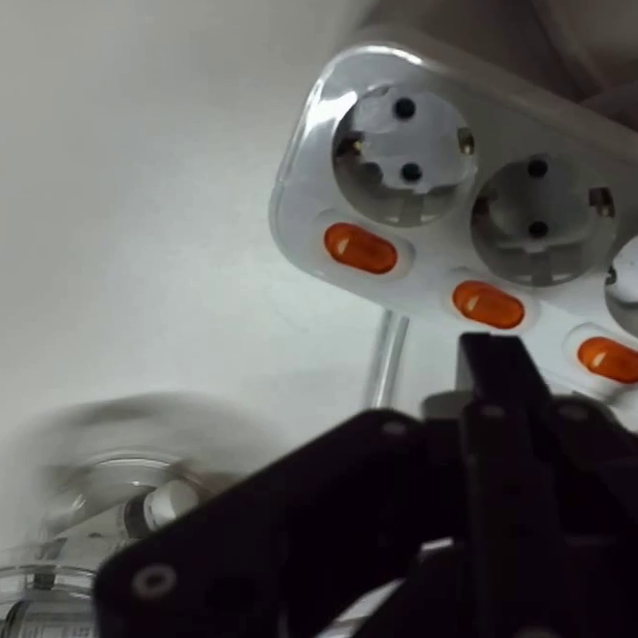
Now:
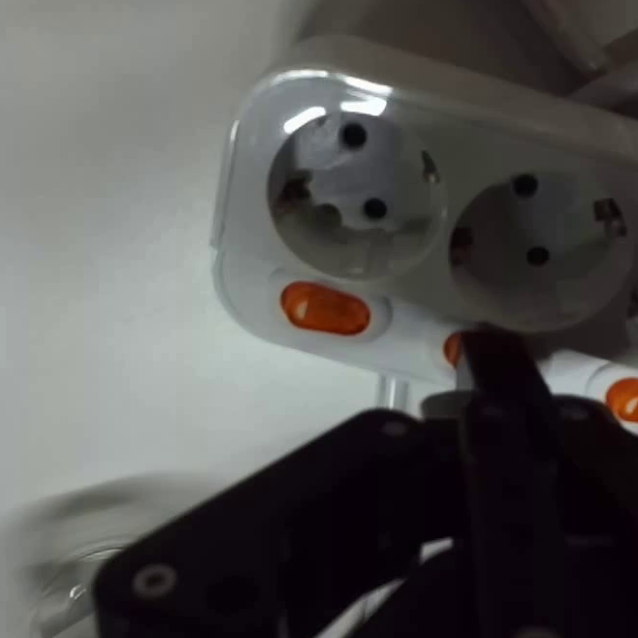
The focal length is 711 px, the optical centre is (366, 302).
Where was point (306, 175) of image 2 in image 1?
[360, 136]
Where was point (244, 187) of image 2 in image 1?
[313, 139]
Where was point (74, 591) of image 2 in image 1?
[81, 498]
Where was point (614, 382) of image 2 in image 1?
[586, 339]
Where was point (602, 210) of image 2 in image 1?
[595, 198]
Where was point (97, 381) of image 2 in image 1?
[139, 303]
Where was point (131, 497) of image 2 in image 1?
[153, 412]
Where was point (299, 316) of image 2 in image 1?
[338, 252]
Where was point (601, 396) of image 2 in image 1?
[571, 345]
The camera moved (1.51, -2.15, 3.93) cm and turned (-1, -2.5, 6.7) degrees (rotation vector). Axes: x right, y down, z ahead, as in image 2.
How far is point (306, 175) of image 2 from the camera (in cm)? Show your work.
Match in image 1: (360, 136)
Lens distortion: small
With the camera's turn undone = (360, 136) rotated by (1, 2.5, -6.7) degrees = (371, 123)
Parallax in x = 371 − 306 = 65 px
Pixels from centre = 371 − 366 = 5 px
Depth = (focal length × move right − pixels from centre × move ahead) ÷ parallax = (711 × 1.51 − 5 × 3.93) ÷ 65 = (1073.61 − 19.65) ÷ 65 = 1053.96 ÷ 65 = 16.2 cm
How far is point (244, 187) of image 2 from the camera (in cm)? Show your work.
Match in image 1: (313, 139)
Lens distortion: small
With the camera's turn undone = (313, 139) rotated by (1, 2.5, -6.7) degrees = (325, 132)
Parallax in x = 325 − 244 = 81 px
Pixels from centre = 325 − 366 = -41 px
Depth = (focal length × move right − pixels from centre × move ahead) ÷ parallax = (711 × 1.51 − (-41) × 3.93) ÷ 81 = (1073.61 − (-161.13)) ÷ 81 = 1234.74 ÷ 81 = 15.2 cm
